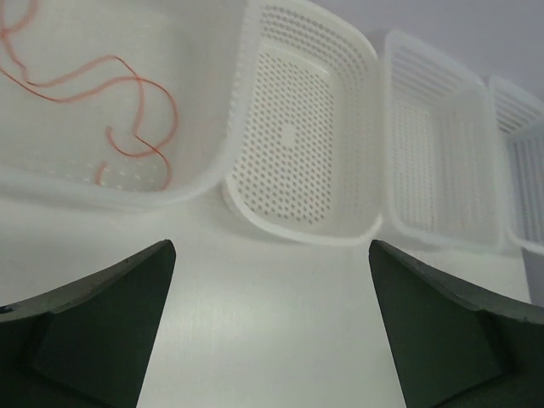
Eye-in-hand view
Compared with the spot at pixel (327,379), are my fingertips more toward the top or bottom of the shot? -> top
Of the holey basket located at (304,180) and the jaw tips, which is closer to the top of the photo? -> the holey basket located at (304,180)
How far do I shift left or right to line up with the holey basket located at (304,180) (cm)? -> 6.6 cm to the right
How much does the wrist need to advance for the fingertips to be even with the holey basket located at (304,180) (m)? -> 0.286 m
